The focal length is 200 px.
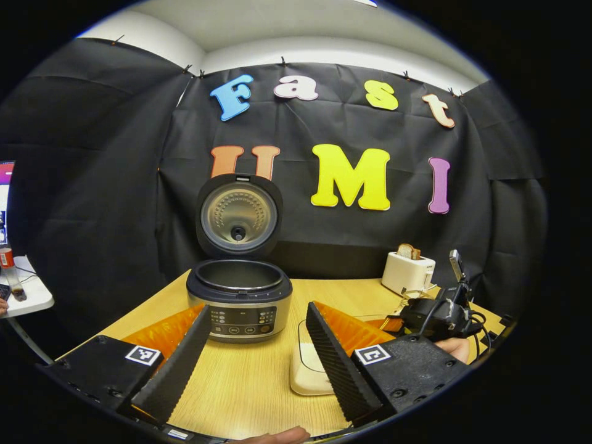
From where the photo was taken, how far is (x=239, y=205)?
1.473ft

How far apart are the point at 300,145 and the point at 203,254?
67.6 centimetres

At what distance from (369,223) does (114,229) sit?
103.2 cm

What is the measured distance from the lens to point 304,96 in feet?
2.458

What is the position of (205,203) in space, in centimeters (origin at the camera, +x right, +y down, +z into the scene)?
(-20.4, -4.8, 40.9)

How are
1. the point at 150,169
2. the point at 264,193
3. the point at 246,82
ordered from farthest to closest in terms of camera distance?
the point at 246,82 → the point at 150,169 → the point at 264,193

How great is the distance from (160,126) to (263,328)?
102.9 cm

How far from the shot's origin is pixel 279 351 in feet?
0.994

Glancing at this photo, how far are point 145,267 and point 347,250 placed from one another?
34.86 inches

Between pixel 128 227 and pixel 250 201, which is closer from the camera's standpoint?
pixel 250 201

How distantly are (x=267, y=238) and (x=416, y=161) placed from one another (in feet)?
2.348

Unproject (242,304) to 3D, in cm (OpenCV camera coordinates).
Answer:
(-8.4, 15.4, 28.6)

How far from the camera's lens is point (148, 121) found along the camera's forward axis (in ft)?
1.985

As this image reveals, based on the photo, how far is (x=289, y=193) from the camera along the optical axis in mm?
760

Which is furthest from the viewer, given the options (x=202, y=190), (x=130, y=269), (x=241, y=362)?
(x=130, y=269)

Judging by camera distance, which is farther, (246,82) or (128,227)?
(246,82)

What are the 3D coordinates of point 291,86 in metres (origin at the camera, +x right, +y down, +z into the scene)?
(0.018, -0.765, 0.753)

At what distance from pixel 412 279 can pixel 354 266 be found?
0.277m

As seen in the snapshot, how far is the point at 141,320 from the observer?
11.15 inches

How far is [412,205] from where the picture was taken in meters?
0.702

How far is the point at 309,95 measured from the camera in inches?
29.43

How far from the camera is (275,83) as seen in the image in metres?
0.760

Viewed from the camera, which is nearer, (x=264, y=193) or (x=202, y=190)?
(x=202, y=190)
